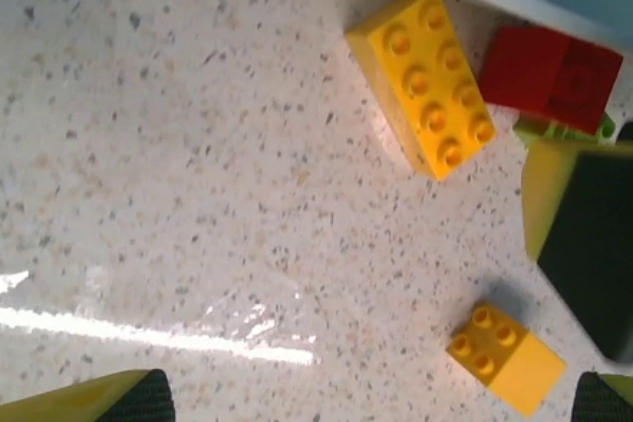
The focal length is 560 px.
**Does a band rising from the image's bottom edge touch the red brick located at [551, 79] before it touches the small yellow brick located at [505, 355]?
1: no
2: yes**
1

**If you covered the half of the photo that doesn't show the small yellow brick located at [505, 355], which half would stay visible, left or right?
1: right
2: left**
1

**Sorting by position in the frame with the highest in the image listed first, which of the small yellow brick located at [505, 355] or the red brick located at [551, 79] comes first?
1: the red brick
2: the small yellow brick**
1

